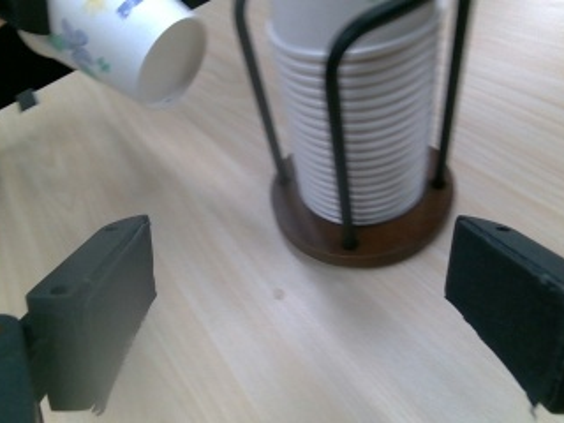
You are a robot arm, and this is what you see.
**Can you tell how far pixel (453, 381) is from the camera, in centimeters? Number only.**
16.5

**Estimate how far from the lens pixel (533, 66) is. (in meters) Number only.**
0.286

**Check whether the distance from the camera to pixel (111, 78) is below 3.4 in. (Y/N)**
N

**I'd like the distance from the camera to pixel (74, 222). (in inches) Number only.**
10.8

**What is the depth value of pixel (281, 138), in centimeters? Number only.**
29.0

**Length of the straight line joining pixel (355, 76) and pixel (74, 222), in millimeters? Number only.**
228

